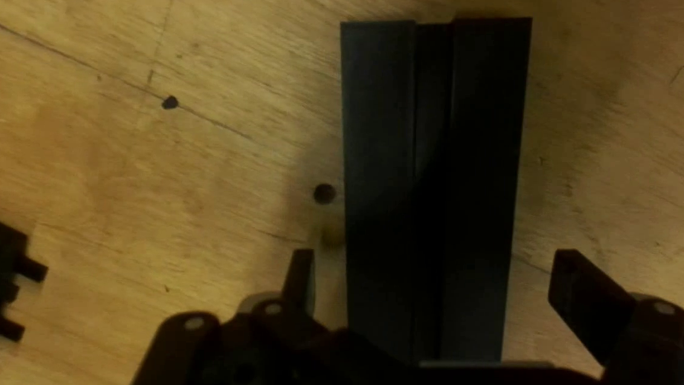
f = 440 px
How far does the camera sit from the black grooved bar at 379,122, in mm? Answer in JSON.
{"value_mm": 159}
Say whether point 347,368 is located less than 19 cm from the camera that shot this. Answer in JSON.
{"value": true}
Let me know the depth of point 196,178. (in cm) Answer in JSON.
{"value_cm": 18.5}
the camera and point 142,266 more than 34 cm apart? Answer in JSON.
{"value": false}
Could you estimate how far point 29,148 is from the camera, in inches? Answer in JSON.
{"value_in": 7.3}
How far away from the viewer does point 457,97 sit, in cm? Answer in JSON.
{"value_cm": 15.4}
